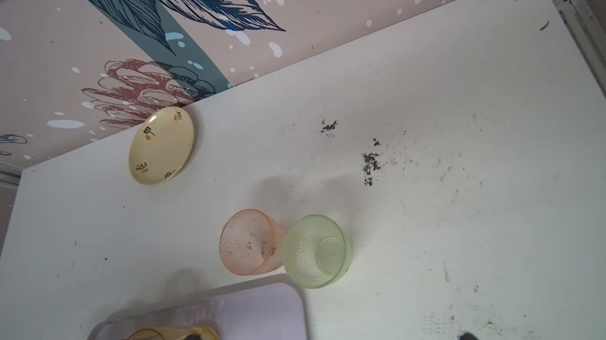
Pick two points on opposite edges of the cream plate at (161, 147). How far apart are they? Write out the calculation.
Physical span ≈ 15.0 cm
Opposite edges: (143, 183), (181, 108)
Span in the image = √((181 − 143)² + (183 − 108)²) = 84 px
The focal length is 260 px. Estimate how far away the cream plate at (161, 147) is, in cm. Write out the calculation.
Distance = focal length × physical span / span in the image = 260 × 15.0 / 84 = 46.4 cm
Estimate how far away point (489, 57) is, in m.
0.355
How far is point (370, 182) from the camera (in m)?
0.359
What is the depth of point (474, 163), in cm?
32.6
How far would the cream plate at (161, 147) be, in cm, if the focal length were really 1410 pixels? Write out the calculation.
Distance = focal length × physical span / span in the image = 1410 × 15.0 / 84 = 251.8 cm
